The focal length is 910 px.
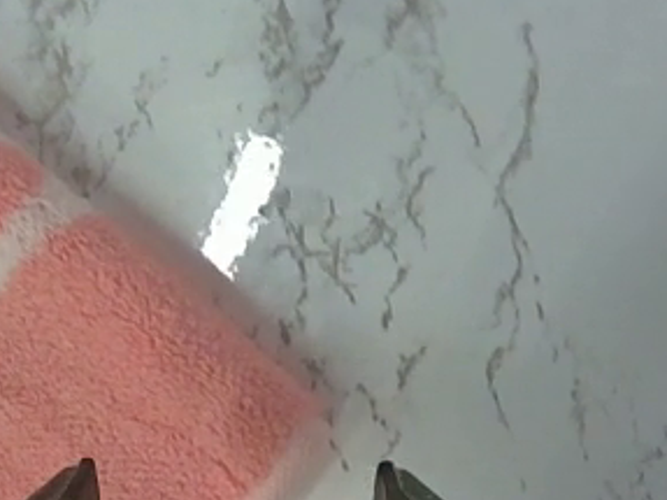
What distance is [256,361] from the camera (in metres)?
0.171

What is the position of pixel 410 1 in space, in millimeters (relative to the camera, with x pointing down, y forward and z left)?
(-43, 168, -13)

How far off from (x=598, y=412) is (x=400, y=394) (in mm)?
36

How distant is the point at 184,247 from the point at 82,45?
0.151 feet

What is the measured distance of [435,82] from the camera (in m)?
0.168

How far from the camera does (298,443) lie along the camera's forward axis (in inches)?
6.93

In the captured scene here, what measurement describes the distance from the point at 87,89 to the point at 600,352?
0.369 feet

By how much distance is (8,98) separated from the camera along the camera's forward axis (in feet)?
0.635

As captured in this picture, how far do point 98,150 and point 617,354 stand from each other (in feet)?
0.357

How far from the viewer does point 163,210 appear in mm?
186

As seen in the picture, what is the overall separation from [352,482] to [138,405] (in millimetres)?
46

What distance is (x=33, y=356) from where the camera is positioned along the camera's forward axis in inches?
7.31

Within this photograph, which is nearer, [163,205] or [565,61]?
[565,61]

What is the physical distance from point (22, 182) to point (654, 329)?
120mm

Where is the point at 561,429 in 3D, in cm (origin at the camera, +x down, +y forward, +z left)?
(3.3, 16.7, -4.1)

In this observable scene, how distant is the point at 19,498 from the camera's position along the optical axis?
0.630ft

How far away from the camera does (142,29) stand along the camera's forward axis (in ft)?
0.600

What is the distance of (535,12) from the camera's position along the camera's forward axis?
16.2 centimetres

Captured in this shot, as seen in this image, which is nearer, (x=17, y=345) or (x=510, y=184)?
(x=510, y=184)

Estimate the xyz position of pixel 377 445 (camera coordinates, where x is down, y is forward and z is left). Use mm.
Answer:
(38, 178, -9)

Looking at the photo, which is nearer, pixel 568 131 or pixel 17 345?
pixel 568 131
